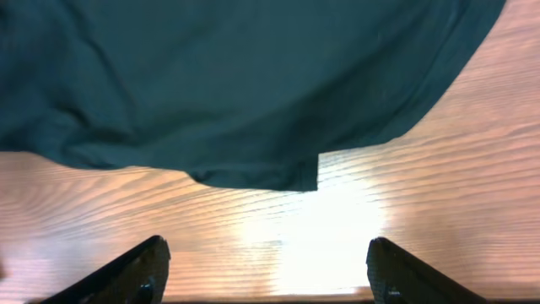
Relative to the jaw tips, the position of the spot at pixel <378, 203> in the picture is higher.
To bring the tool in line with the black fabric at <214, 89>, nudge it left.
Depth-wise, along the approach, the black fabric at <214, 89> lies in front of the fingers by 9.1 inches.
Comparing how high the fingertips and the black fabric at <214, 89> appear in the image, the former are lower.
